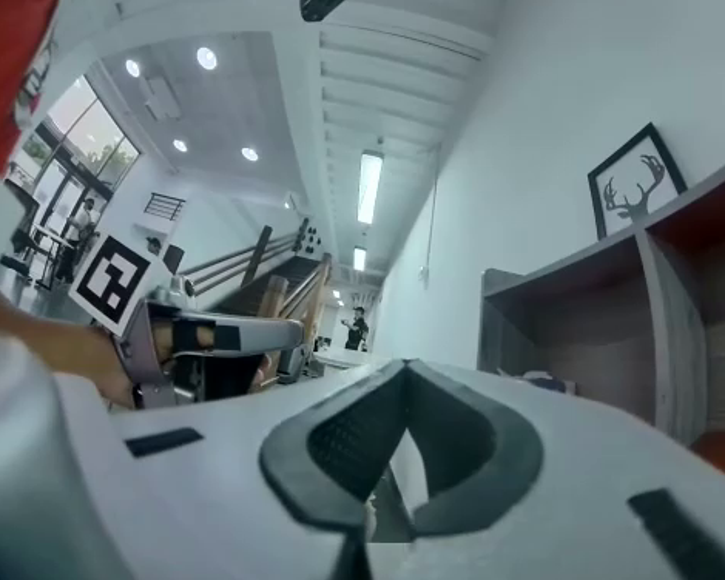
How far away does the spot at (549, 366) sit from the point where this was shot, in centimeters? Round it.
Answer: 35 centimeters.
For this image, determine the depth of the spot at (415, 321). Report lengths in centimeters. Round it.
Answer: 156 centimeters.
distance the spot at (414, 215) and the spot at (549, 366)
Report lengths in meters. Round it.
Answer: 2.31 meters.
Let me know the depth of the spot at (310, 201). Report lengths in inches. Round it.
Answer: 112 inches.
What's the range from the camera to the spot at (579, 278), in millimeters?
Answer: 237 millimeters.
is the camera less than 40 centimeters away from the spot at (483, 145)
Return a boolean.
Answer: False
